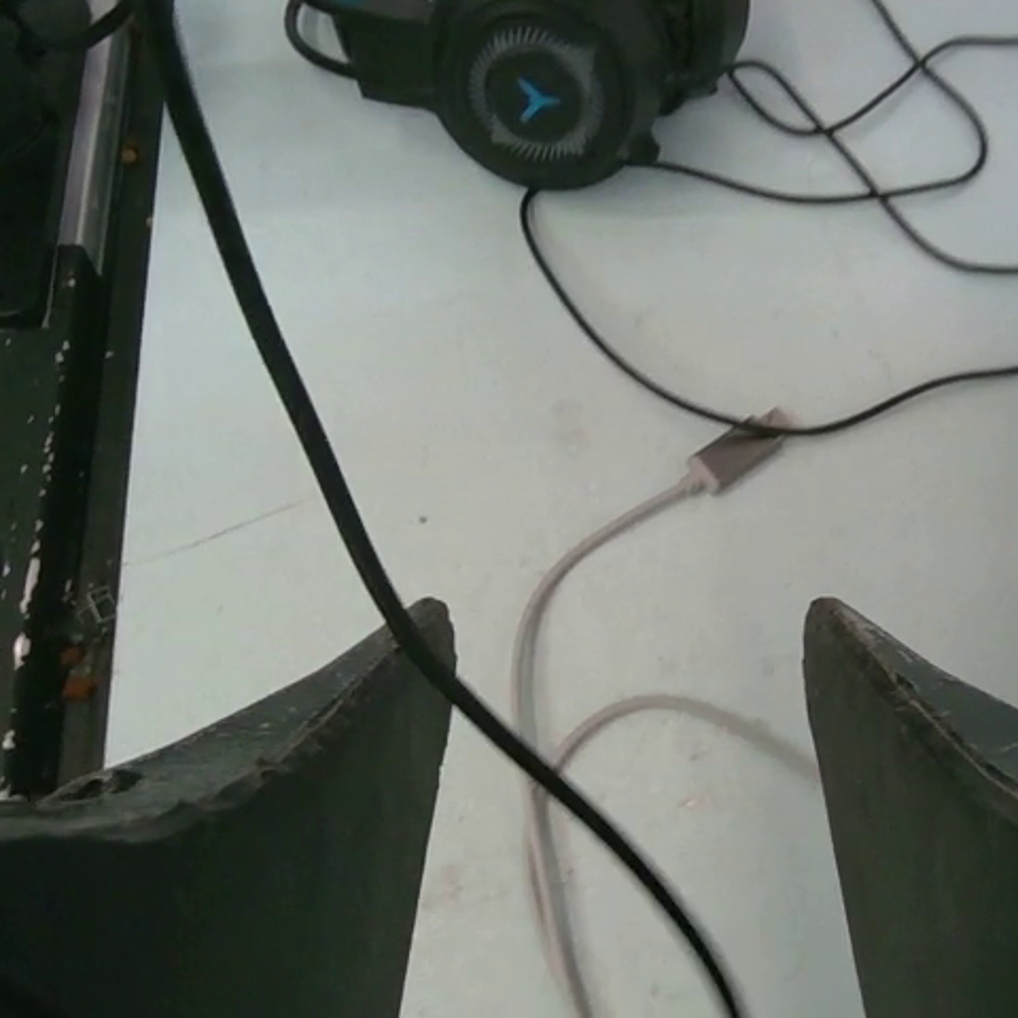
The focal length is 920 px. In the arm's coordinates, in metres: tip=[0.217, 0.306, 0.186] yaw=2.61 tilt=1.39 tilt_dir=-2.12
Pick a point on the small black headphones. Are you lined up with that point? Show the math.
Small black headphones: at (543, 75)
Going straight down, the gripper lands at: (562, 817)
Error right in the picture ≈ -0.022 m
Error up in the picture ≈ 0.268 m
Picture right, in the arm's axes = (cos(yaw), sin(yaw)) = (cos(2.61), sin(2.61)) = (-0.862, 0.507)
Picture up, in the arm's axes = (-sin(yaw), cos(yaw)) = (-0.507, -0.862)
Move = error right · picture right + error up · picture up = -0.022 · (-0.862, 0.507) + 0.268 · (-0.507, -0.862) = (-0.117, -0.242) m
Goal = tip + move = (0.217, 0.306) + (-0.117, -0.242) = (0.100, 0.064) m
Length of the move = √((-0.117)² + (-0.242)²) = 0.269 m
Lined up (within 0.02 m)? 0.269 ≥ 0.02, so no
